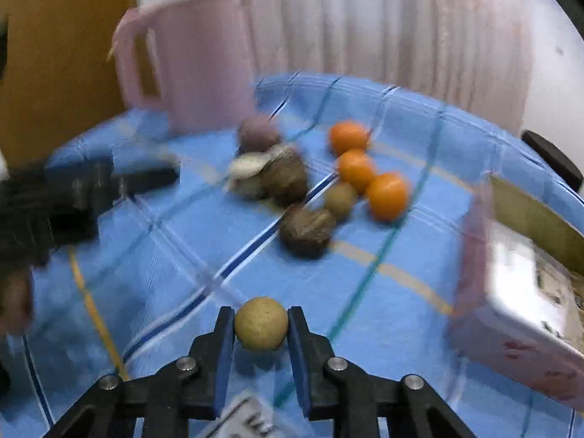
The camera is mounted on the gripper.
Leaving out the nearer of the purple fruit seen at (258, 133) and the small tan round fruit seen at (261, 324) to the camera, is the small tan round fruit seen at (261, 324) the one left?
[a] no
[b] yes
[a]
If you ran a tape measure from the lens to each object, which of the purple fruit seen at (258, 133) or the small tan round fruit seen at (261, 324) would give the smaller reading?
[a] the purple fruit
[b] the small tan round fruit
[b]
